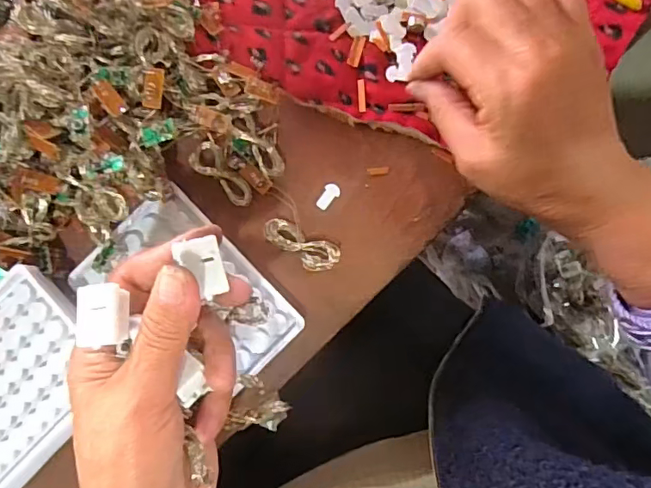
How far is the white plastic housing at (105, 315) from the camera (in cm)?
22.5
